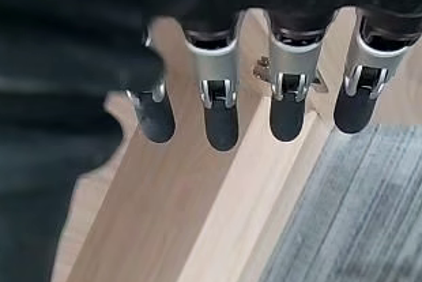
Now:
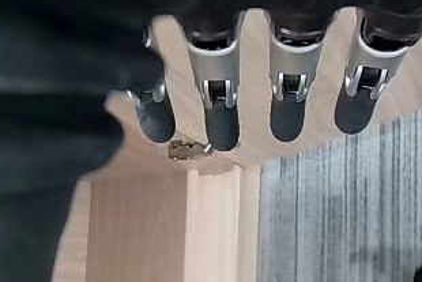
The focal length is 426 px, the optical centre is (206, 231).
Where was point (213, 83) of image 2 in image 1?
on the gripper
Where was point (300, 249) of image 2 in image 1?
[336, 224]
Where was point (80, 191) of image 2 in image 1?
hidden
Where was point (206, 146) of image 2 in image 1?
hidden
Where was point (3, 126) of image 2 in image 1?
on the gripper
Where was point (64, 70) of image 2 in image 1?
on the gripper
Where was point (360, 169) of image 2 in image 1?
out of view
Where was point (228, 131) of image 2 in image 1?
on the gripper
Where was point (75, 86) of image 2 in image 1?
on the gripper
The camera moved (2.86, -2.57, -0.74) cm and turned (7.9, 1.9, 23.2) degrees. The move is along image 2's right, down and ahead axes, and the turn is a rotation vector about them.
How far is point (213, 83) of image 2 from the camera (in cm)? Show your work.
Match in image 1: it moves with the camera, so can't triangulate
Estimated depth ≈ 13.0 cm
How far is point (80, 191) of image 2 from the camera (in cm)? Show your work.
Match in image 1: hidden, so can't triangulate
Estimated depth ≈ 83.0 cm
